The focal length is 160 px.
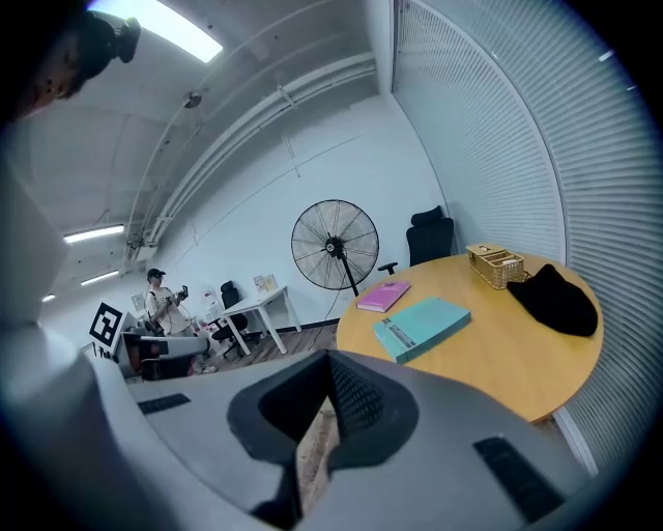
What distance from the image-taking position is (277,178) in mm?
1805

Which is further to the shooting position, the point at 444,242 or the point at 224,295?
the point at 224,295

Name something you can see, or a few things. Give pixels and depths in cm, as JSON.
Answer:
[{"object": "teal book", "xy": [422, 326], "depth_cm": 38.3}, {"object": "pink book", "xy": [384, 296], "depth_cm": 66.7}]

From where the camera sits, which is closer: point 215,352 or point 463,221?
point 463,221

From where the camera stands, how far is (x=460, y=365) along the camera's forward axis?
0.824ft

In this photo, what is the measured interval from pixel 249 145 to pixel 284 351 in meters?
2.910

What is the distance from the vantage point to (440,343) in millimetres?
334

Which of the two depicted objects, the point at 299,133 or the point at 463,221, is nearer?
the point at 463,221

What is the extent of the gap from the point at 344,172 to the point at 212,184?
223.1cm

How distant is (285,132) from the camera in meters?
1.619

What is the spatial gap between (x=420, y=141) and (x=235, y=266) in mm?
2933

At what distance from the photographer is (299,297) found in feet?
7.034

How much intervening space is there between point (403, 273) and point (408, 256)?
876 mm

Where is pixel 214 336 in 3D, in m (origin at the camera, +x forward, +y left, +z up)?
(2.055, 1.871, -1.032)

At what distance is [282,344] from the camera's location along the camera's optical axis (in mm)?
1798

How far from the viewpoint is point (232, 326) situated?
1.940 meters

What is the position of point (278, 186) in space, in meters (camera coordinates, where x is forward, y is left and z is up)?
(1.825, 0.699, 1.116)

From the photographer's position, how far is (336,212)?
1228 millimetres
